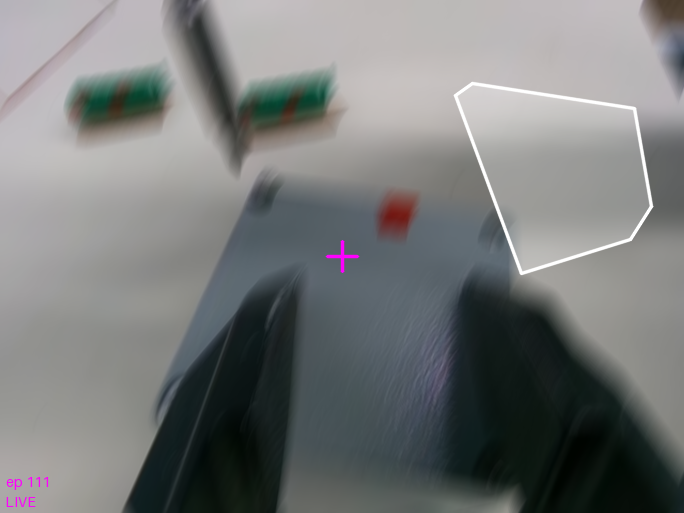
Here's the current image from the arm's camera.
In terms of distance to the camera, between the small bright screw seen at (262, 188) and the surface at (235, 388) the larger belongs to the small bright screw seen at (262, 188).
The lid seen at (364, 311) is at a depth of 4.2 inches.
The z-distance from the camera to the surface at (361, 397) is 3.4 inches.
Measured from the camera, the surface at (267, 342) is 2.6 inches away.
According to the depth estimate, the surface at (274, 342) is 2.7 inches from the camera.
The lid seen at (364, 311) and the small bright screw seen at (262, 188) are 1.9 inches apart.
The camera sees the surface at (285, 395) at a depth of 3.0 inches.
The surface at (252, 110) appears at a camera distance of 8.7 inches.
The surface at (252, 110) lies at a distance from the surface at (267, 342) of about 7.2 inches.
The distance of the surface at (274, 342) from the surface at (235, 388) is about 0.5 inches.
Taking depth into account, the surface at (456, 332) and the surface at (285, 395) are 1.6 inches apart.
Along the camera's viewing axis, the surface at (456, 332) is 3.7 inches out.
